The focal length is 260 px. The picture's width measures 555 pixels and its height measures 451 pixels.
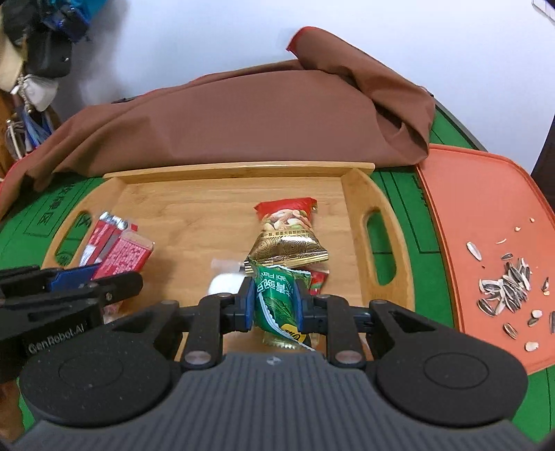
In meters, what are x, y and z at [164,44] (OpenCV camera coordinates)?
(-0.364, -0.586, 0.657)

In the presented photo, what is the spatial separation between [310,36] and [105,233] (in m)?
0.52

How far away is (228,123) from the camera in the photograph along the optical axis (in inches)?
13.52

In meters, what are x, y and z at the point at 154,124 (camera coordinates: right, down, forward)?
(-0.177, -0.142, 0.334)

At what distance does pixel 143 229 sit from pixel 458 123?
0.62 metres

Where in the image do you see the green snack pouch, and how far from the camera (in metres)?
(279, 298), 0.127 metres

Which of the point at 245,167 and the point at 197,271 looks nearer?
the point at 197,271

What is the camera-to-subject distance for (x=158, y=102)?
0.35 m

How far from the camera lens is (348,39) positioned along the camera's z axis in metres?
0.61

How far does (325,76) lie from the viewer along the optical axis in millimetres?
415

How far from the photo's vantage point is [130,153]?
0.34m

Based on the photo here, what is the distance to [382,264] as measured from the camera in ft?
0.75

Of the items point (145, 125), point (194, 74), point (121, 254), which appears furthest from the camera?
point (194, 74)

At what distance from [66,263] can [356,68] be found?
549 mm

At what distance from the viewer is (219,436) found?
1.30 inches

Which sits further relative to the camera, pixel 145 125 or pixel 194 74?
pixel 194 74

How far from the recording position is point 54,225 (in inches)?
11.81

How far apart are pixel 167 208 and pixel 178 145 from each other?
0.10m
